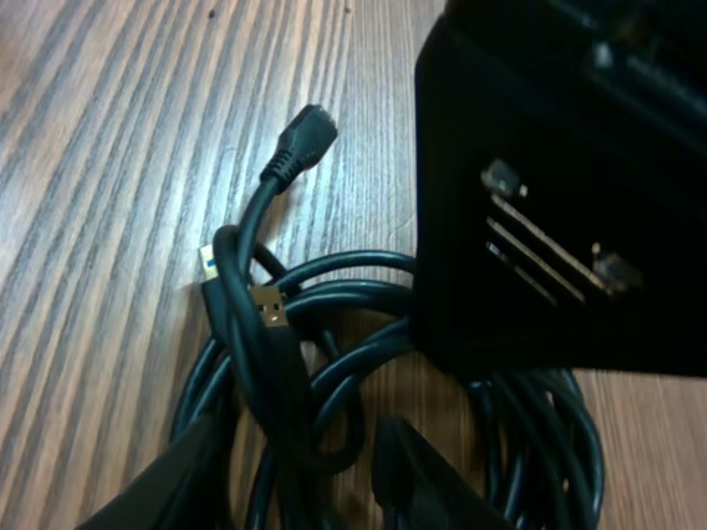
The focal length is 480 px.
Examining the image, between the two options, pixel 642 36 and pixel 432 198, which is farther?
pixel 432 198

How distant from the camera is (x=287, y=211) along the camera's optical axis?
0.178 m

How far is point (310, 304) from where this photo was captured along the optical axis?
0.148m

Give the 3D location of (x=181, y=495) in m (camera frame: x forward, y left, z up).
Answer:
(0.063, 0.023, -0.031)

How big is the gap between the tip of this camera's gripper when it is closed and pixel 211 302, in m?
0.048

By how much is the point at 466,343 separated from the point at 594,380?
124mm

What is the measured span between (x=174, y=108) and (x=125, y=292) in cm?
7.5

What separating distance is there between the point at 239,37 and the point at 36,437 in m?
0.169

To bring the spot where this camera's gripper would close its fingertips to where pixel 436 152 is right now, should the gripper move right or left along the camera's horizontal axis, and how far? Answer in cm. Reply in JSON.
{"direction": "right", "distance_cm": 2.4}

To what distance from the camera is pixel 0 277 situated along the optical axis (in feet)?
0.424

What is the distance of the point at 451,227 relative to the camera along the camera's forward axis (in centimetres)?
9.2

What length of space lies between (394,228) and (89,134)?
11.8 centimetres

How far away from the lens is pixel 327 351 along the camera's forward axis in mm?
159

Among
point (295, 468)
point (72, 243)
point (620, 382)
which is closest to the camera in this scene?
point (295, 468)

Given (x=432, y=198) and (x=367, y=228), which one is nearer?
(x=432, y=198)

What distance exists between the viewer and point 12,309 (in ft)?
0.419

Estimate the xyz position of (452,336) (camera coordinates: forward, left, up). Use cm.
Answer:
(11.5, -2.3, -1.7)

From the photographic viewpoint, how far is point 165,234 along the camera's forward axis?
155mm

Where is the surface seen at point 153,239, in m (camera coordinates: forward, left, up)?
(0.153, 0.066, 0.009)

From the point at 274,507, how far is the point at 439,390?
0.235ft

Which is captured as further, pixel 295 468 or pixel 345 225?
pixel 345 225

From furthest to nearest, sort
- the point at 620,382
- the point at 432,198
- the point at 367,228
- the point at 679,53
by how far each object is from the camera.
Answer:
the point at 620,382 → the point at 367,228 → the point at 432,198 → the point at 679,53

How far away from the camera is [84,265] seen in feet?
0.461

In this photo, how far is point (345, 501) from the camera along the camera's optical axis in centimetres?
14.8

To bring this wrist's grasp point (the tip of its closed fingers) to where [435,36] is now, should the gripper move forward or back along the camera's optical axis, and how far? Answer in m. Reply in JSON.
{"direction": "back", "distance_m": 0.026}

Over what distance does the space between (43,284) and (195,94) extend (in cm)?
9.2

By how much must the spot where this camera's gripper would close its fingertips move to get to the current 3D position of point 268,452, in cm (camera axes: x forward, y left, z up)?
(3.7, 1.4, -1.8)
